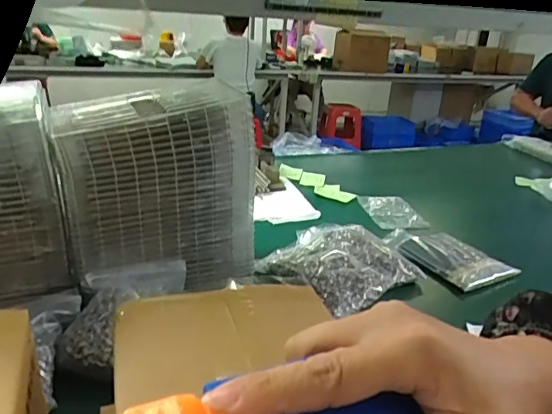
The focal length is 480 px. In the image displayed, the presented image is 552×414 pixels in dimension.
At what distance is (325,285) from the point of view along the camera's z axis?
876mm

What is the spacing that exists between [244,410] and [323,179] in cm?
178.1

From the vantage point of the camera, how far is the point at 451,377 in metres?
0.176

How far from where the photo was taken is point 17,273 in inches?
29.08

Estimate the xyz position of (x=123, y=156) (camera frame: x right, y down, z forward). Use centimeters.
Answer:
(-22.7, -7.6, 72.2)

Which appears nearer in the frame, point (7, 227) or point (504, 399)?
point (504, 399)

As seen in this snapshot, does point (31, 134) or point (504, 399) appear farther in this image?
point (31, 134)

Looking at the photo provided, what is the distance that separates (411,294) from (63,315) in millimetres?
656

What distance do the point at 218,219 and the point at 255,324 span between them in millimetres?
505

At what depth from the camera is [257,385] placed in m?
0.164

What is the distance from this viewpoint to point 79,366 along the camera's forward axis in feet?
2.110

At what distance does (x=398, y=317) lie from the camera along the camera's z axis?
19.6cm

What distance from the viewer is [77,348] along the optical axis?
64.3cm

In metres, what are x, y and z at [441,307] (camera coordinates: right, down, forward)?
(0.336, 0.205, 0.982)

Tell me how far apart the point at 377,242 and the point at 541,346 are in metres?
0.904

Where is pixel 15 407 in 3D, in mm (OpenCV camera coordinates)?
(-164, 126, 303)

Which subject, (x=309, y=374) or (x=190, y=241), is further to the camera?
(x=190, y=241)

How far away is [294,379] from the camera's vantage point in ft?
0.543

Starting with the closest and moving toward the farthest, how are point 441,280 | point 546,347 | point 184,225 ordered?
point 546,347, point 184,225, point 441,280

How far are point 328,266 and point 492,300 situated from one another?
38.9cm

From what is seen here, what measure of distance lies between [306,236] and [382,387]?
0.938m

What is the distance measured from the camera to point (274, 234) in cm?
135.5

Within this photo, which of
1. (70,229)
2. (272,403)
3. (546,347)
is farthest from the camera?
(70,229)
